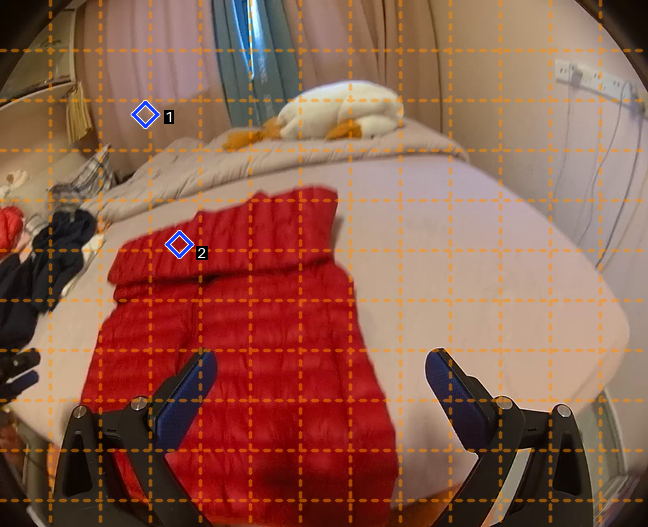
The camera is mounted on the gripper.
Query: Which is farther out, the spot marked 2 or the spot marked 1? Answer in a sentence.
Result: The spot marked 1 is further away.
